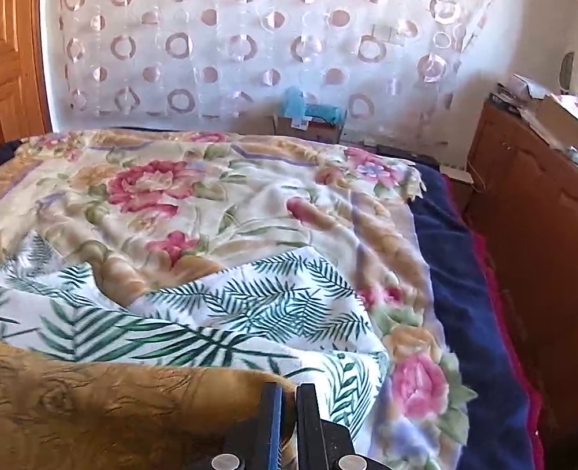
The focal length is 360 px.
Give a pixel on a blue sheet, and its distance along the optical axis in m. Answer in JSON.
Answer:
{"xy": [466, 314], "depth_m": 0.618}

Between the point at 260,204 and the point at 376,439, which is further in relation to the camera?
the point at 260,204

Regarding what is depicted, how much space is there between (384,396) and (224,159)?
0.782 meters

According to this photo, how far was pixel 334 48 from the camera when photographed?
157.6cm

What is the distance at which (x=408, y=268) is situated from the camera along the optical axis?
705mm

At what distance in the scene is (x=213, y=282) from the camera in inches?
23.48

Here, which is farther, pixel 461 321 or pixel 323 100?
pixel 323 100

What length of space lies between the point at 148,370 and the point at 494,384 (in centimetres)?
56.8

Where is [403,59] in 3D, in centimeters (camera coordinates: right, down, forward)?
(53.9, -87.3, 154.0)

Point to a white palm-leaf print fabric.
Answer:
(177, 314)

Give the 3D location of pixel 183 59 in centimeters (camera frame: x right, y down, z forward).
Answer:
(-52.2, -91.7, 163.4)

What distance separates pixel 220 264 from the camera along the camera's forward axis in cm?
65.8

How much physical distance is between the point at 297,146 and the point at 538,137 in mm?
986

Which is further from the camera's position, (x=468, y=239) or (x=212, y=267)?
(x=468, y=239)

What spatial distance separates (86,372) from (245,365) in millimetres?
91

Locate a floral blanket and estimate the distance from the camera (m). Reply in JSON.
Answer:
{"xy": [177, 199], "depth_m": 0.839}

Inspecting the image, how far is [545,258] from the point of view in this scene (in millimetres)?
1072

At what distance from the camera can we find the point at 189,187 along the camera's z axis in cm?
88.6

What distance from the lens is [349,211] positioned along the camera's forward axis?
0.859 m

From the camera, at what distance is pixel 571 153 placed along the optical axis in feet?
3.246

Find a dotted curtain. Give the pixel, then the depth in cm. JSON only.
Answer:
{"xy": [264, 26], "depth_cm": 153.6}
